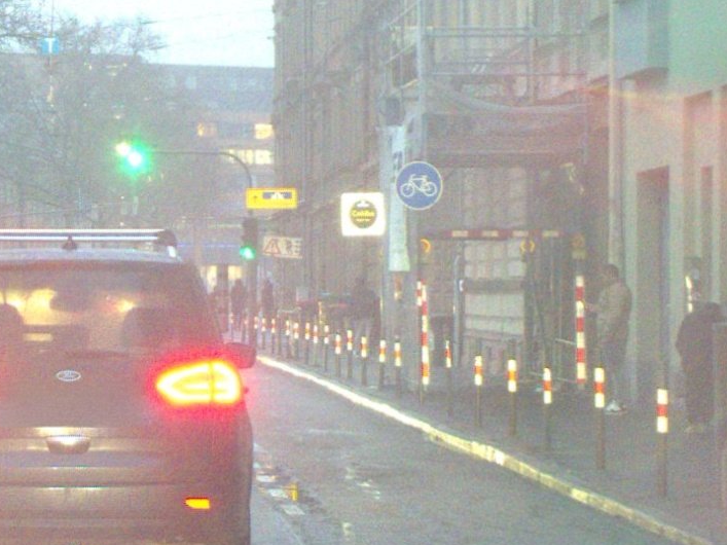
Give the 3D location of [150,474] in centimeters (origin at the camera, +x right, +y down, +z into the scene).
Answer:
(-101, 95, 1669)

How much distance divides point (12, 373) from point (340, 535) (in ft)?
5.66

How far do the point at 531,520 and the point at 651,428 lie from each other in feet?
3.51

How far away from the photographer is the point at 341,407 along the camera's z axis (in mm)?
16734

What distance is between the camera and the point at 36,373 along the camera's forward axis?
54.6 feet

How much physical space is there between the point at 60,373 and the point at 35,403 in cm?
22

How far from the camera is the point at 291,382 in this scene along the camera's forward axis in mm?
16720

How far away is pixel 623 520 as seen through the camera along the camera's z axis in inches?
955

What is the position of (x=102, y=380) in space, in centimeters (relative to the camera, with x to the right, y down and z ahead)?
(-123, 51, 1665)

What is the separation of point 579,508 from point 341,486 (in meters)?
7.88

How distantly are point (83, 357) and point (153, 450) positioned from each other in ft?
1.82

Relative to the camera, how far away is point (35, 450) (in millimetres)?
16584

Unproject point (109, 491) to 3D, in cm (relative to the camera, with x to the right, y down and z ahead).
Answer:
(-120, 103, 1658)

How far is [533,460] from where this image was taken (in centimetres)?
2446

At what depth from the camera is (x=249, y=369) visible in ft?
54.5

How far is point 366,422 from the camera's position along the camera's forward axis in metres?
16.7

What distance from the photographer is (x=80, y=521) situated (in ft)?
54.5
